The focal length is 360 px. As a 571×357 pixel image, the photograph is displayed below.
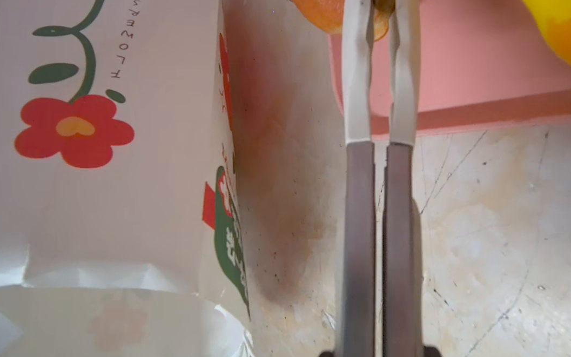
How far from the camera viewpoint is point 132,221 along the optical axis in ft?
0.50

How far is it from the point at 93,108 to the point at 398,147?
143mm

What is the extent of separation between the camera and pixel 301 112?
26.2 centimetres

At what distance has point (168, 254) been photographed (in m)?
0.15

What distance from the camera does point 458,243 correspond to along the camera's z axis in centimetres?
15.9

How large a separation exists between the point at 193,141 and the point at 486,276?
0.14 meters

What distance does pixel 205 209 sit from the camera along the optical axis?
16.5 cm

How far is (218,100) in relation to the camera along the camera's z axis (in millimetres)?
216

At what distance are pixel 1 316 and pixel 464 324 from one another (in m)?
0.25

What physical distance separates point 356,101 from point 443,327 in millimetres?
140

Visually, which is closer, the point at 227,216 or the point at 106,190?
the point at 106,190

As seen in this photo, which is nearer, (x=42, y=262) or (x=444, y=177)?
(x=42, y=262)

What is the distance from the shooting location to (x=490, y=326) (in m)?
0.15

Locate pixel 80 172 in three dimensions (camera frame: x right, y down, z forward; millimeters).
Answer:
(-73, -3, 158)

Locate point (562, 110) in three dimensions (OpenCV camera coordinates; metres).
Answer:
(0.091, -0.021, 0.102)

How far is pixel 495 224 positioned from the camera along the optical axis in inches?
5.55

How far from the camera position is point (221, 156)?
0.20 m

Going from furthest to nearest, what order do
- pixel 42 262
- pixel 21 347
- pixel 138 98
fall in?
1. pixel 21 347
2. pixel 138 98
3. pixel 42 262

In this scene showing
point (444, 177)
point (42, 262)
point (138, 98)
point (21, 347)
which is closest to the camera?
point (42, 262)

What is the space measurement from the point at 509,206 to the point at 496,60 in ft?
0.18

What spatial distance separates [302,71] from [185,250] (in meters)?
0.15

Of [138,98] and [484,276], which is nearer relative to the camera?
[484,276]

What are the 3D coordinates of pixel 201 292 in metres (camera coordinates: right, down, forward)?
(-0.029, 0.041, 0.151)
